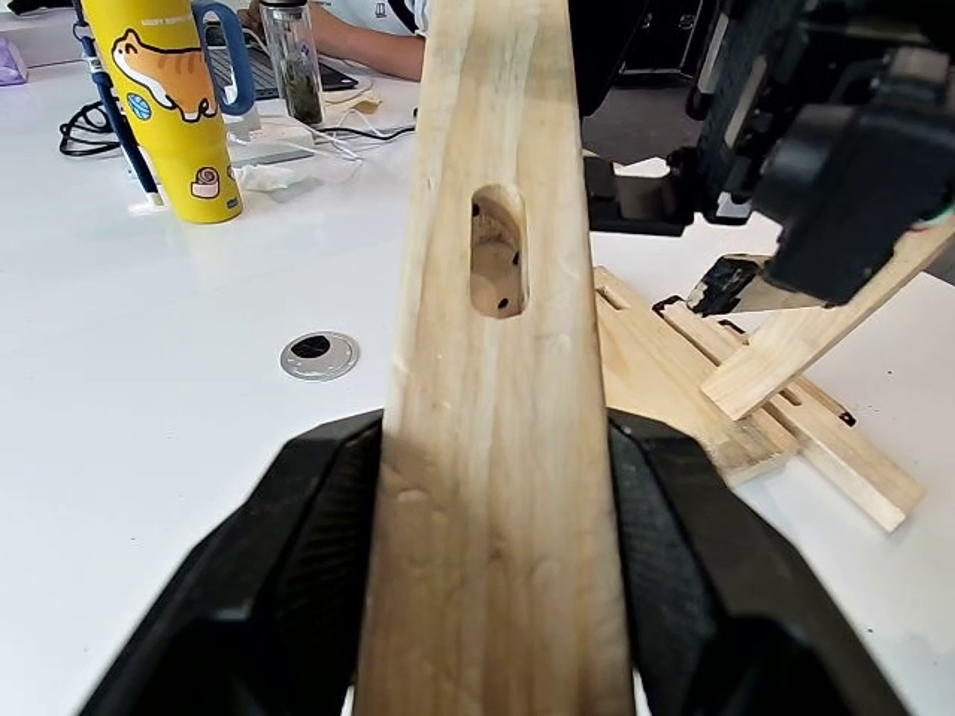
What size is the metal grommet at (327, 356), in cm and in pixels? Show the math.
Physical size ≈ 5.9 cm
Edges: (281, 356), (358, 356)
Size in pixels = 358 − 281 = 77 px
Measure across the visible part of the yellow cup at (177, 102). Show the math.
Physical size ≈ 13.4 cm
Edges: (130, 120), (250, 75)
Size in pixels = √((250 − 130)² + (120 − 75)²) = 128 px
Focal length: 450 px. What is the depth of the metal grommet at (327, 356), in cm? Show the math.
Depth = focal length × physical size / size in pixels = 450 × 5.9 / 77 = 34.5 cm
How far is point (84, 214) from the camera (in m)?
0.498
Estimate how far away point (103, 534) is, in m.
0.254
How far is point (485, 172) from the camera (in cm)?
10.0
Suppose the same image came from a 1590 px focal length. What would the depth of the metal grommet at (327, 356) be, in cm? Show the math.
Depth = focal length × physical size / size in pixels = 1590 × 5.9 / 77 = 121.8 cm
